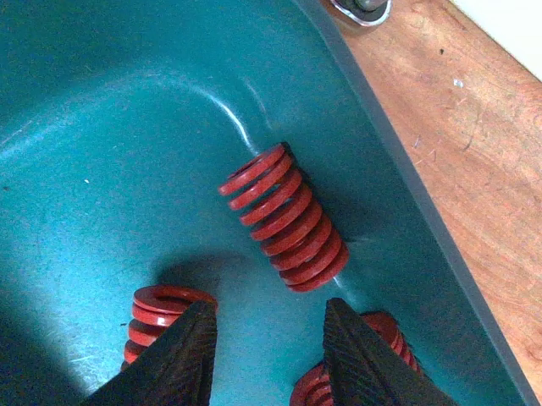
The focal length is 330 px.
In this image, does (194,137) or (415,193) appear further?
(194,137)

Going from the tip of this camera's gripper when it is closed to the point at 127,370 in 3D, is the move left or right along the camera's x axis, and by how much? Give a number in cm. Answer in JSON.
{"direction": "left", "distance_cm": 2.6}

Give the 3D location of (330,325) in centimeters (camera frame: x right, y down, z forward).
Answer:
(1.7, 3.4, 8.9)

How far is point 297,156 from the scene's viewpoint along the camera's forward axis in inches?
4.86

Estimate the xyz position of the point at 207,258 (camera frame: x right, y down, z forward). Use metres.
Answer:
(-0.025, 0.023, 0.135)

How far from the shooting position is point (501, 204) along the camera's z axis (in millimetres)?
192

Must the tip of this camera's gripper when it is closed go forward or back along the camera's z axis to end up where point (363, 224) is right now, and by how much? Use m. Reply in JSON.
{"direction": "forward", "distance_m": 0.022}

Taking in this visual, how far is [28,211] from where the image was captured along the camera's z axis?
0.12 metres

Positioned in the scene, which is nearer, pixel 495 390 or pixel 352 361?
pixel 352 361

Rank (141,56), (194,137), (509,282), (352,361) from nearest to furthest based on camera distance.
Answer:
(352,361), (141,56), (194,137), (509,282)

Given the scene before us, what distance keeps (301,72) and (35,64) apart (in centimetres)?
7.3

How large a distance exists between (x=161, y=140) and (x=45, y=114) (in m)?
0.04

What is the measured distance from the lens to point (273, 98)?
4.35 inches

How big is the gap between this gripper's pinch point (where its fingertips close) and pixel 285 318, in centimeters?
5.5

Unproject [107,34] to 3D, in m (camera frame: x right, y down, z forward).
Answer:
(-0.046, -0.048, 0.093)

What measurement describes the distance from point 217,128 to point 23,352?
10.8 cm

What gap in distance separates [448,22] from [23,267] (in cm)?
22.6

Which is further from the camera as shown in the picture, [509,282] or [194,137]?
[509,282]

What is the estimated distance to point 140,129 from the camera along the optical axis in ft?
0.41

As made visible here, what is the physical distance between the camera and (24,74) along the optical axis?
9.1 cm

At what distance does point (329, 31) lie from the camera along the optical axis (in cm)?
8.0

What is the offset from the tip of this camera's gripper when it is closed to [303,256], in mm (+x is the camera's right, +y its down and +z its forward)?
(12, -13, 24)

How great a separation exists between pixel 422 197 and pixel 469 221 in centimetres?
11.8

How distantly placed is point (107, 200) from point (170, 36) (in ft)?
0.20

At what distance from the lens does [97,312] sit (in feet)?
0.40

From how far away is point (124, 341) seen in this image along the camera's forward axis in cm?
12.6

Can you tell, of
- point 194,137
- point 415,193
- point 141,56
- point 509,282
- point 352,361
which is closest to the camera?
point 352,361
